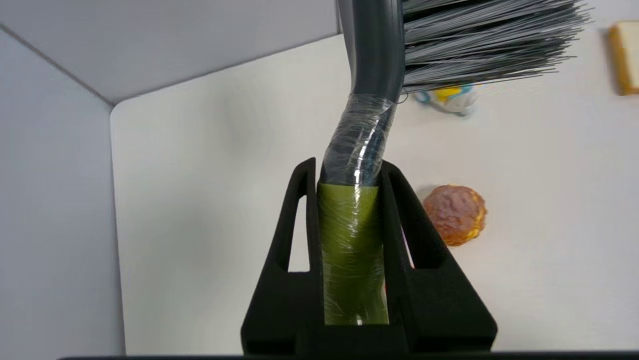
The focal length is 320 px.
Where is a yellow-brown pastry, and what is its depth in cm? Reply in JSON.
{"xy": [453, 204], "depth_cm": 37.6}
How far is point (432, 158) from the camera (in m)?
0.460
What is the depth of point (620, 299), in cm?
37.6
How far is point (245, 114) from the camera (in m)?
0.521
